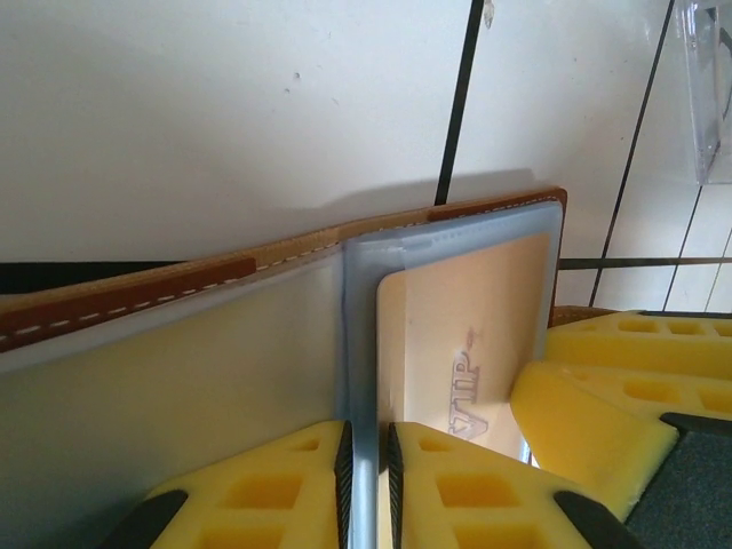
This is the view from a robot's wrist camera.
- L/R offset to the card holder seen at <172, 292> from the tips?
- 0.029 m left
- Report the depth value at the card holder seen at <172, 292>.
- 0.065 m
- how much the gripper must go left-right, up-down and front-back for touching the yellowish credit card seen at <470, 343>?
- 0.023 m right, 0.012 m up, 0.019 m forward
- Homework: given the wrist camera view, must the robot's hand move up or down to point directly at the card holder seen at <172, 292>?
- up
